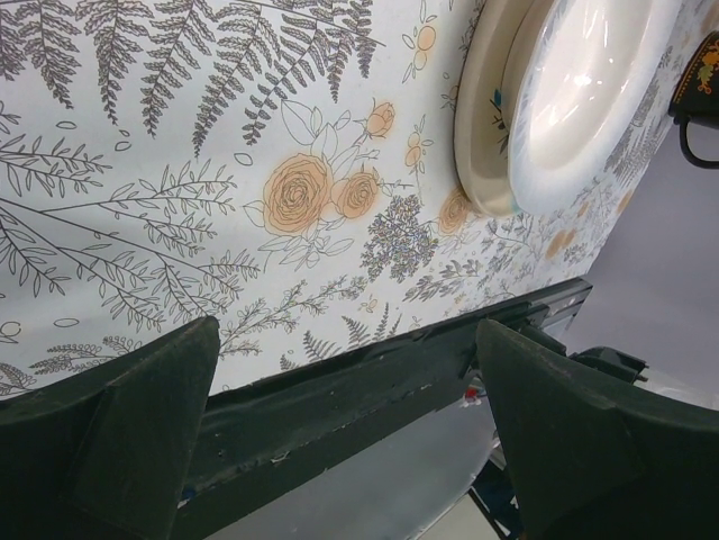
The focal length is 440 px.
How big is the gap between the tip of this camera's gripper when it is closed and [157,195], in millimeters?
84

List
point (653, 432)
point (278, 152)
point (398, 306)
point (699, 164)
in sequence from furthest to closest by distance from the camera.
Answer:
1. point (699, 164)
2. point (398, 306)
3. point (278, 152)
4. point (653, 432)

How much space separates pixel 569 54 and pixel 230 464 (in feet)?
1.11

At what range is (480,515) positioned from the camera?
1.84 m

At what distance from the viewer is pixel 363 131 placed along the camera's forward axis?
0.701 feet

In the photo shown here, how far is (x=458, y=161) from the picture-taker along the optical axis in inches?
10.72

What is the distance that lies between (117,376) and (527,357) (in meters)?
0.09

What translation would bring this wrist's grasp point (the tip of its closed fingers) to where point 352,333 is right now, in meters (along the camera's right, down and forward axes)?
(0.002, 0.022, 0.152)

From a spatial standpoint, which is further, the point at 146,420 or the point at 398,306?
the point at 398,306

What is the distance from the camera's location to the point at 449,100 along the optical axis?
0.25 meters

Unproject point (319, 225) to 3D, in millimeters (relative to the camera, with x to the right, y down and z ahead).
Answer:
(-16, -25, 226)

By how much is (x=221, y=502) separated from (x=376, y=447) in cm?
18.9

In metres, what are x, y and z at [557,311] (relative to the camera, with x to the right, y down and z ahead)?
(0.321, 0.057, 0.679)

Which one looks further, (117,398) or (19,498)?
(117,398)

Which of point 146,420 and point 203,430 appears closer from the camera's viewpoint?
point 146,420

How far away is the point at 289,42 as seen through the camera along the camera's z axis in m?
0.17

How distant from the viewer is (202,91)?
15.2 centimetres

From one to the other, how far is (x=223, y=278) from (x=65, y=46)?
10.5 centimetres

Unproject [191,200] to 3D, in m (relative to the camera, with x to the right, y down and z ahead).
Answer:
(-0.062, -0.028, 0.170)

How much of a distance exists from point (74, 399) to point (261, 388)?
0.19 metres

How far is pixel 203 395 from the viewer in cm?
13.5

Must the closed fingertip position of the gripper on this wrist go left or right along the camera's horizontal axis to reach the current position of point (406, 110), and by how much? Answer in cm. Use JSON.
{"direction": "right", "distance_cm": 3.0}

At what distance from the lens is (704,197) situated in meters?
0.62

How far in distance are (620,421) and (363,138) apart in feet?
0.58

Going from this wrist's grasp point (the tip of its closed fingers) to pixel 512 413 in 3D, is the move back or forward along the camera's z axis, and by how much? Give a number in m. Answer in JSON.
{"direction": "back", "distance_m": 0.033}

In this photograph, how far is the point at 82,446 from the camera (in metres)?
0.07

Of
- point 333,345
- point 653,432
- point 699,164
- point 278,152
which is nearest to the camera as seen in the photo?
point 653,432
